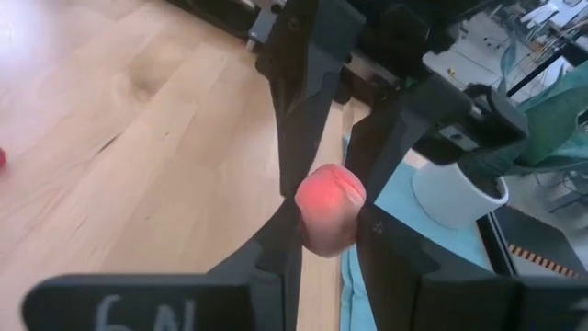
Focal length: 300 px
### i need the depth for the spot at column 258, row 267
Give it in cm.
around 6.0cm

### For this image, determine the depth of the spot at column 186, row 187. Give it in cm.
around 27.6cm

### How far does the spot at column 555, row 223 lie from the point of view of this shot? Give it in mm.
around 2479mm

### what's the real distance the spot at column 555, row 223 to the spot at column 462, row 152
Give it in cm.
around 314.2cm

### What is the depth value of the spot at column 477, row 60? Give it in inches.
around 154.2in

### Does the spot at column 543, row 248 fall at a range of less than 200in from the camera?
yes

